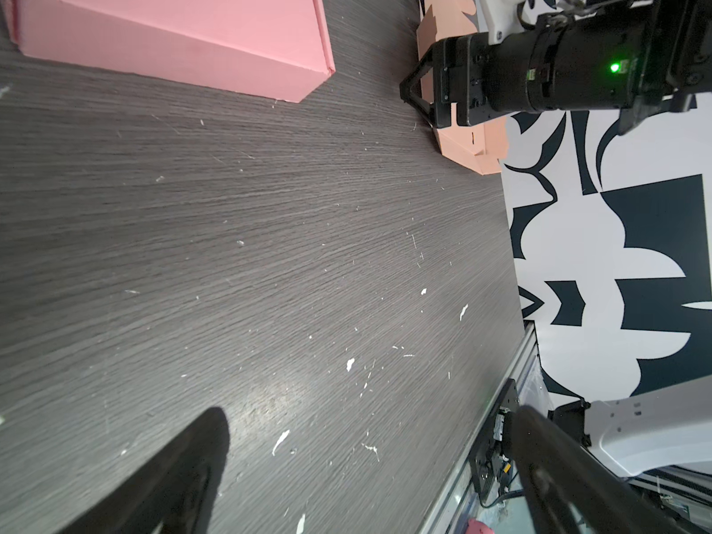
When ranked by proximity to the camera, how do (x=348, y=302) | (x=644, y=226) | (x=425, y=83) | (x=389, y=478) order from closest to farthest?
(x=348, y=302) → (x=389, y=478) → (x=425, y=83) → (x=644, y=226)

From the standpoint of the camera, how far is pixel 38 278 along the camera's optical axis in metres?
0.131

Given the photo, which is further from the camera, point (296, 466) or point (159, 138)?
point (296, 466)

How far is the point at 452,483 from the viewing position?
1.214 ft

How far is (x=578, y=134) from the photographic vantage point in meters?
0.554

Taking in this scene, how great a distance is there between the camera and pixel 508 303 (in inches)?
22.59

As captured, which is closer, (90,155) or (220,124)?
(90,155)

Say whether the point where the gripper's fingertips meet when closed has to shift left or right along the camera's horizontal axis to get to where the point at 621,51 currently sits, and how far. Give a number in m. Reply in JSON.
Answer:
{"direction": "right", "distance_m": 0.166}

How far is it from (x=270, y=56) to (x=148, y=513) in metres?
0.192

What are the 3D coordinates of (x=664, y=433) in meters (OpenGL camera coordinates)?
(0.331, -0.167, -0.314)

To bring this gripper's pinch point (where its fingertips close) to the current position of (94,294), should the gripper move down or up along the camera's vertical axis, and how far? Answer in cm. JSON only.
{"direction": "up", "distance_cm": 3.5}

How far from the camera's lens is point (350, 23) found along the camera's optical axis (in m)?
0.283

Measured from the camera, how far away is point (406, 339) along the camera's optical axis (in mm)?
322

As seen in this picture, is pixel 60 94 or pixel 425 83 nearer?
pixel 60 94

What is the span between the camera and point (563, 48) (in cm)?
20.1

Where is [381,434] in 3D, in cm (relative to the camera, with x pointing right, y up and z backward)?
(2.5, -14.5, -28.4)

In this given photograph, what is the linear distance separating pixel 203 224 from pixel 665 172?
27.99 inches

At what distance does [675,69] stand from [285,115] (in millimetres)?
252

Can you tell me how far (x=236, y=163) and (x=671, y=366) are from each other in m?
0.802

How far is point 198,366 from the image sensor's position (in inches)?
6.83

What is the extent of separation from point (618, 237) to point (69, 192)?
0.758 meters

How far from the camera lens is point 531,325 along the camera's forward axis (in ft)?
2.262

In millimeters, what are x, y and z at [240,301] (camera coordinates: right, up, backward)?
(-72, -19, -193)

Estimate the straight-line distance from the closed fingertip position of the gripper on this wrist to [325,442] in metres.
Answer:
0.162

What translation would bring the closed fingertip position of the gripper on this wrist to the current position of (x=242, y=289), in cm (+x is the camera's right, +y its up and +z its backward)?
(-7.4, 3.4, -9.7)

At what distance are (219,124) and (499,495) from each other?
1.823ft

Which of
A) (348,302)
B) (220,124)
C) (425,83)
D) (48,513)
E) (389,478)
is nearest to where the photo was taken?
(48,513)
